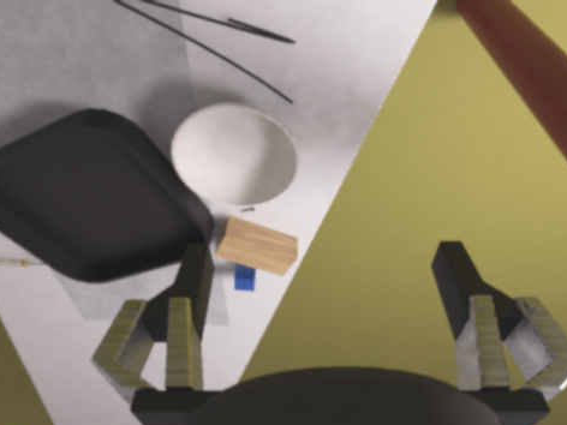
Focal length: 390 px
The gripper must shift which way to line up with the bowl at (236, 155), left or right? Tell me briefly.
Answer: Looks like left.
How far must the fingertips go to be at the spot at (63, 61) (centimetres)? Tell me briefly.
Answer: Close to 39.5 cm.
lateral delta fingertips to the block near (256, 246)
Report lengths in centimetres. Tell me briefly.
Answer: 5.7 cm left or so.
Looking at the image, how far left or right of the fingertips is the spot at (96, 66) (centimetres)? Tell me briefly.
Answer: Roughly 21.4 cm left for the spot at (96, 66).
Looking down the gripper's axis, how far ahead of the tips is the bowl (centimetres)? Tell me briefly.
Answer: 29.7 cm forward.
